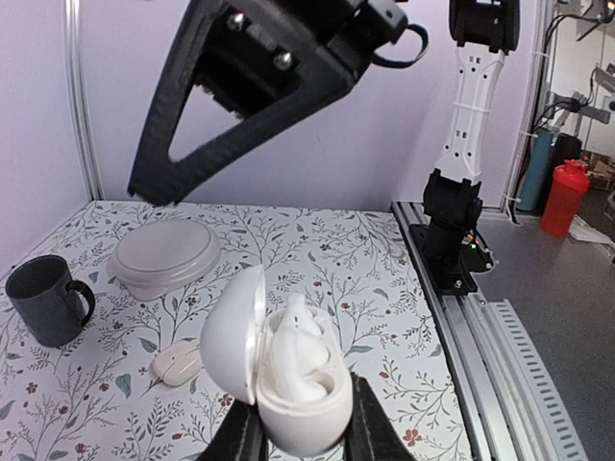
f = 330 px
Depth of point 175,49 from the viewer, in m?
It's 0.087 m away.

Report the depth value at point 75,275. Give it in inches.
Roughly 17.3 in from the viewpoint.

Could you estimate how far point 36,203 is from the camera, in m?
It's about 0.525 m away.

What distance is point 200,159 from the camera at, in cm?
The camera is 10.0 cm from point 200,159.

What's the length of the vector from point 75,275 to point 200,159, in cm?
49.0 cm or so.

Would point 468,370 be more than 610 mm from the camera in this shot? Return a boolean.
false

